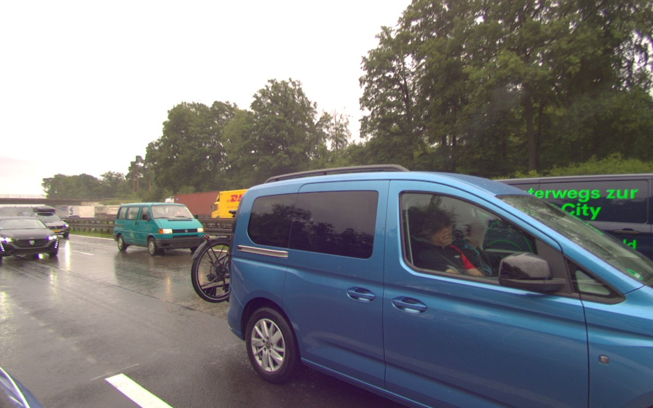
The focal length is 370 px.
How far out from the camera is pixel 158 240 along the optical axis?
41.9ft

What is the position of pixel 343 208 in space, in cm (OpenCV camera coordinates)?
(13, 3, 282)

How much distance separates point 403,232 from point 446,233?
13.3 inches

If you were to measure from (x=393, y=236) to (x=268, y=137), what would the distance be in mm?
59673

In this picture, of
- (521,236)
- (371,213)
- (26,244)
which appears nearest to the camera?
(521,236)

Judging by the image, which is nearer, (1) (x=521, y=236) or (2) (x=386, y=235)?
(1) (x=521, y=236)

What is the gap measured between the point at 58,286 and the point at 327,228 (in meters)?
7.42

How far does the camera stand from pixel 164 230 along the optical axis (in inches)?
517

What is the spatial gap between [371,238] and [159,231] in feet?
38.9

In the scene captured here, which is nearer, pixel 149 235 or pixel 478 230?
pixel 478 230

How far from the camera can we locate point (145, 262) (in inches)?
436

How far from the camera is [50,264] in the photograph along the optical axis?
10.9 m

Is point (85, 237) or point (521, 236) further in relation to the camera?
point (85, 237)

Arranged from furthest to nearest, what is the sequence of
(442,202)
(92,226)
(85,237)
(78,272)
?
1. (92,226)
2. (85,237)
3. (78,272)
4. (442,202)

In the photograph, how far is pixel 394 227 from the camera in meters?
2.73

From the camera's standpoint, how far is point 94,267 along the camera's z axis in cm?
1009

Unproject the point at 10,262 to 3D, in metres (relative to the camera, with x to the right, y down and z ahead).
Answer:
(-10.56, 1.88, 12.02)

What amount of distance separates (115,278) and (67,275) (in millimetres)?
6263

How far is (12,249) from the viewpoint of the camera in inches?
477

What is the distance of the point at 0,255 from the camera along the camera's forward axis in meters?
12.0

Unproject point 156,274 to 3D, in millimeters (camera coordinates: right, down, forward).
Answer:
(-5917, 2376, 12705)

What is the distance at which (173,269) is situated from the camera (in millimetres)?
13056

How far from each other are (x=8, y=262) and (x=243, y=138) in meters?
54.8
